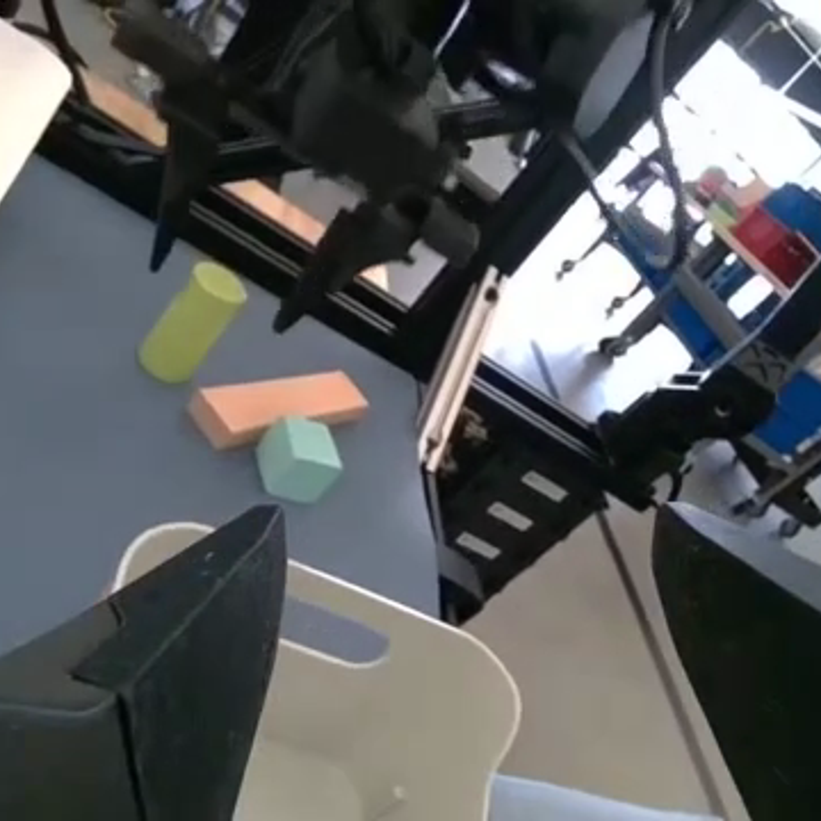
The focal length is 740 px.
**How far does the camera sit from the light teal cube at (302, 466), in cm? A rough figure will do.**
36

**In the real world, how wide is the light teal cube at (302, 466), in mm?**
39

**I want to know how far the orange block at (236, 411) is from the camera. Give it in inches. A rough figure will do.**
15

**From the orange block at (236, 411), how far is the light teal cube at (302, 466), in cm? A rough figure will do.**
5

